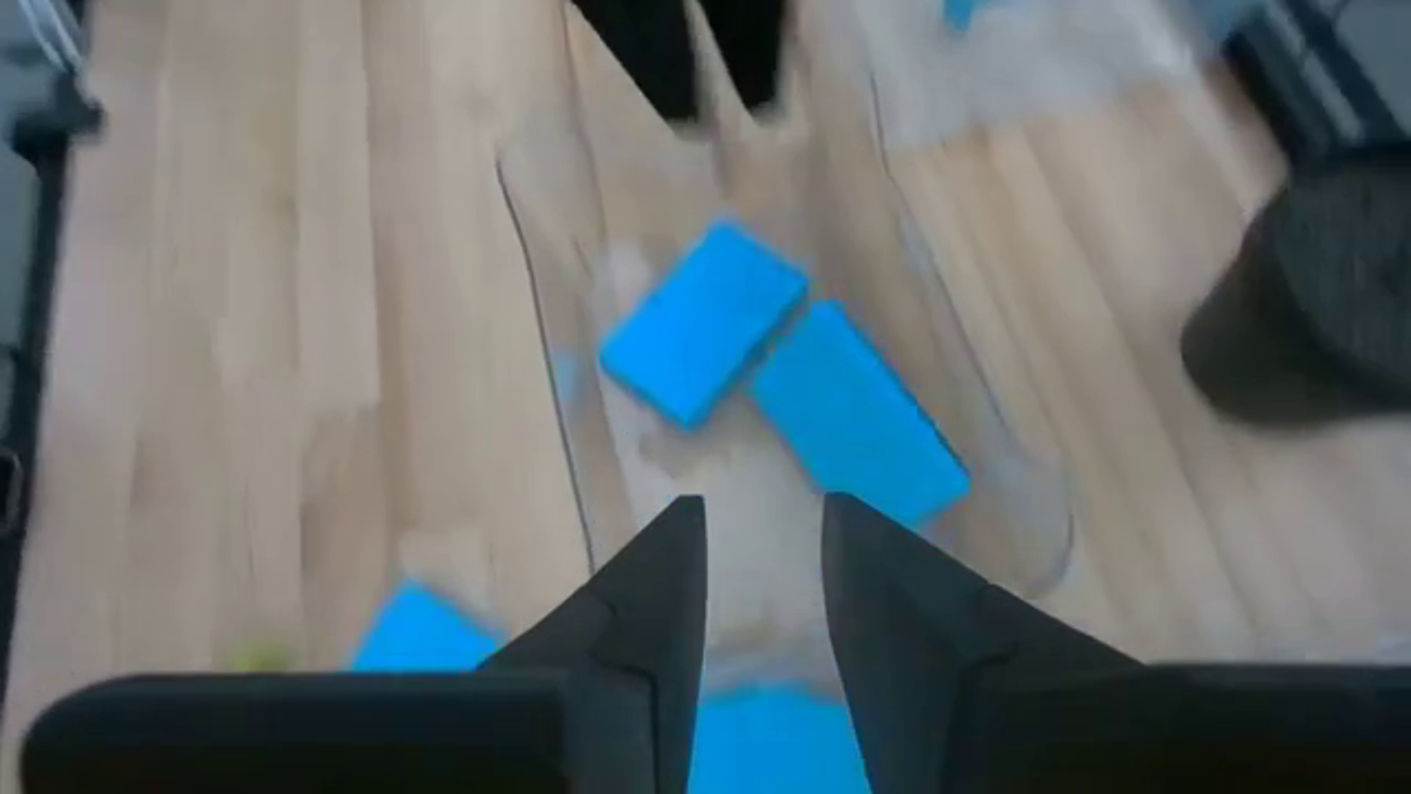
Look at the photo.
* **depth to the blue sponge at x=677, y=351:** 364 millimetres
* **width across the blue sponge at x=677, y=351:** 60 millimetres
* **the blue sponge at x=677, y=351 max extent:** 103 millimetres
